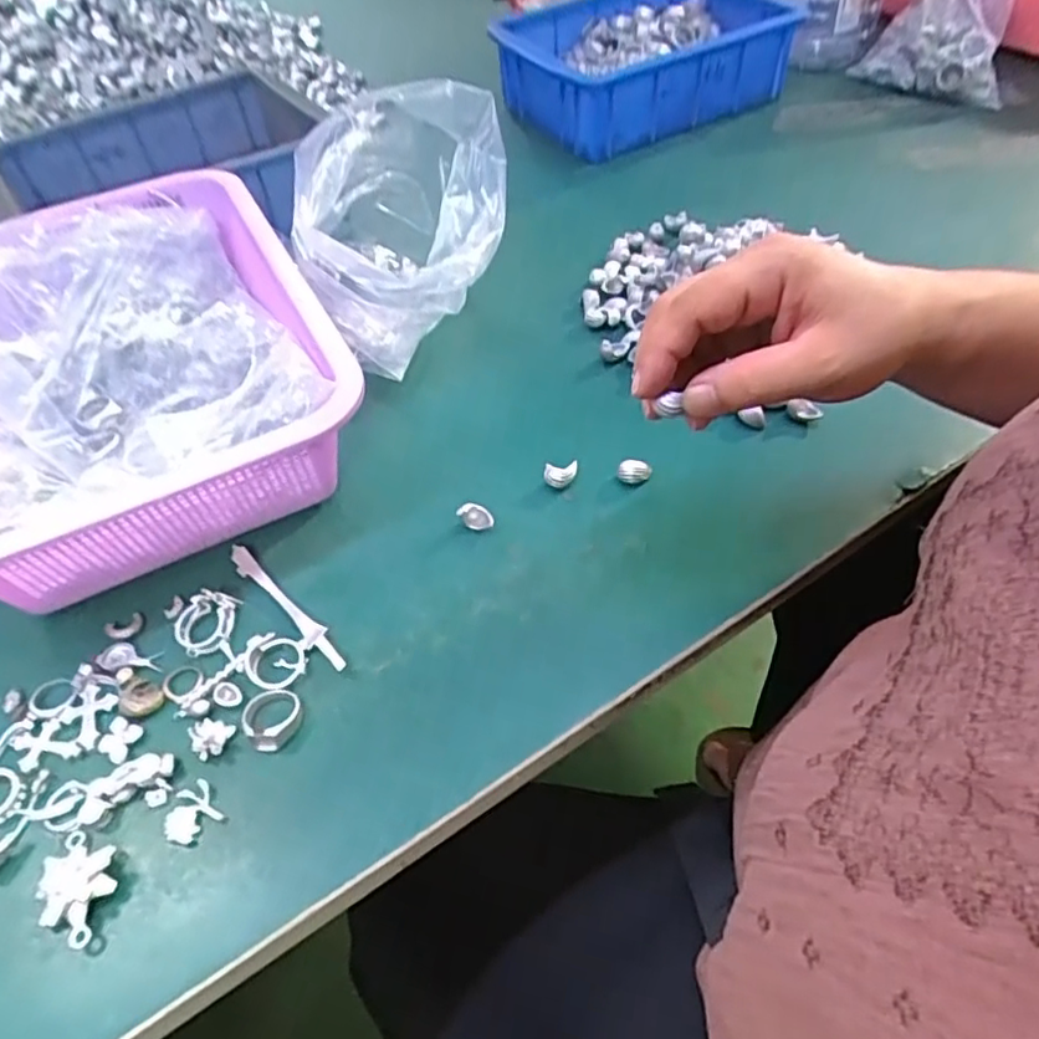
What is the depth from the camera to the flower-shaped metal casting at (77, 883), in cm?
28.5
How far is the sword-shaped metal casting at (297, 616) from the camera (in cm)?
36.3
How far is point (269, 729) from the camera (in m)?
0.321
